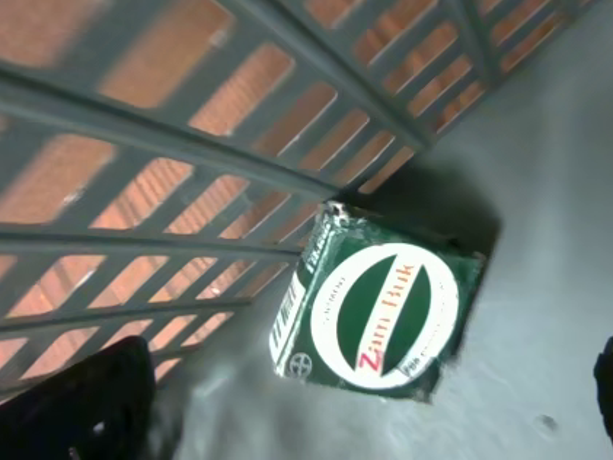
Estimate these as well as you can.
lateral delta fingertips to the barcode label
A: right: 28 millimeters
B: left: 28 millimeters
B
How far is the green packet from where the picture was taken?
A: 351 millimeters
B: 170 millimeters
B
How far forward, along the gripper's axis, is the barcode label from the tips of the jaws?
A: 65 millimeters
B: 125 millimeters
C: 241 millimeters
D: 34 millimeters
A
